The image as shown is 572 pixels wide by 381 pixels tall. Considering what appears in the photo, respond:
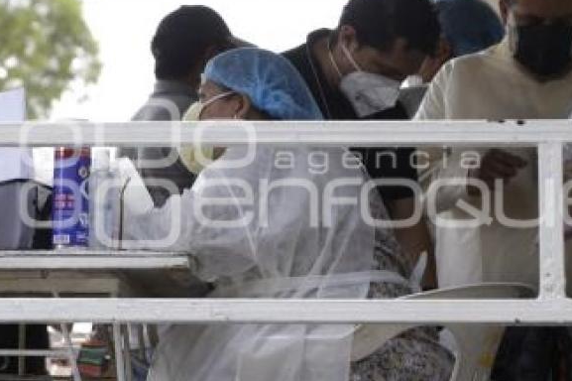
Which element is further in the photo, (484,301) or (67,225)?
(67,225)

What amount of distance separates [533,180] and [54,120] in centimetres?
194

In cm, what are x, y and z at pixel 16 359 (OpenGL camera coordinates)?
(-64, -40, -664)

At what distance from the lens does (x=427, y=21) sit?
21.2ft

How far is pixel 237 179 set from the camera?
5.58 metres

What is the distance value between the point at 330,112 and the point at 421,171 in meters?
0.27

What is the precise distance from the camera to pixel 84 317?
4.73 m

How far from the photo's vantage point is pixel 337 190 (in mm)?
5782

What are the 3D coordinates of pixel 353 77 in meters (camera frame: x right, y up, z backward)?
(0.16, 0.26, -6.43)

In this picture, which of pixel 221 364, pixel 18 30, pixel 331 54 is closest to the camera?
pixel 221 364

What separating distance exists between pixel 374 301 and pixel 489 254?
1.98 m

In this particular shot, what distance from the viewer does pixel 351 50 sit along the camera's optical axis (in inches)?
256

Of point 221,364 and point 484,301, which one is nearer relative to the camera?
point 484,301

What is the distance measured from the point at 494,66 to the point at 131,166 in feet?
4.13

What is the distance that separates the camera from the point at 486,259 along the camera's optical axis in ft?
21.7

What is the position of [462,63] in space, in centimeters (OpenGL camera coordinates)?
(43, 31, -676)

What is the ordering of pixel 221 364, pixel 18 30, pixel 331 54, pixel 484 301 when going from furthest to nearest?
pixel 18 30
pixel 331 54
pixel 221 364
pixel 484 301

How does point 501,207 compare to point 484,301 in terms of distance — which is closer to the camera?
point 484,301

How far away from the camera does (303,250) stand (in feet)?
18.6

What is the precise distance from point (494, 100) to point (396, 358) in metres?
1.21

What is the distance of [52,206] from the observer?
5917mm

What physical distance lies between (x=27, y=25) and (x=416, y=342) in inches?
1379

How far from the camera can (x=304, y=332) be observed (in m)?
5.54
